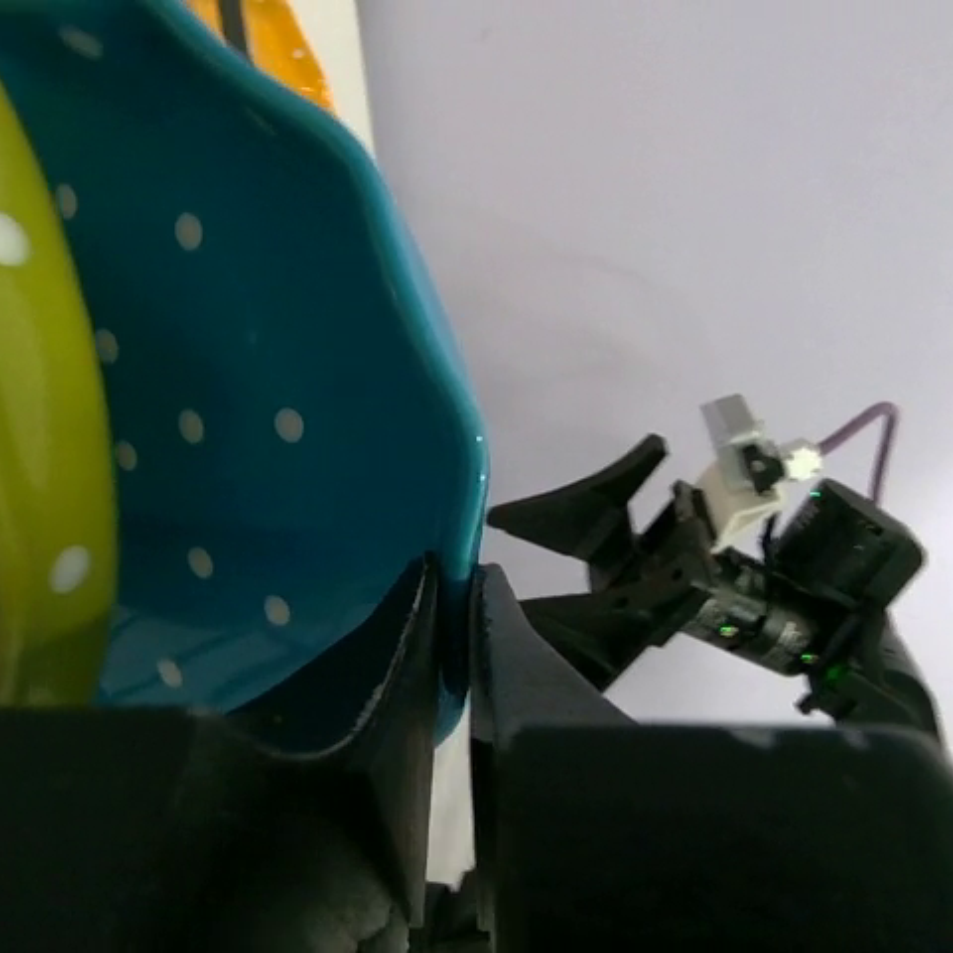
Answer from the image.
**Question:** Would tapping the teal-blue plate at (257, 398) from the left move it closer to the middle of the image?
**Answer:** yes

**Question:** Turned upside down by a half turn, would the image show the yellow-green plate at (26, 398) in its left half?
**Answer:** no

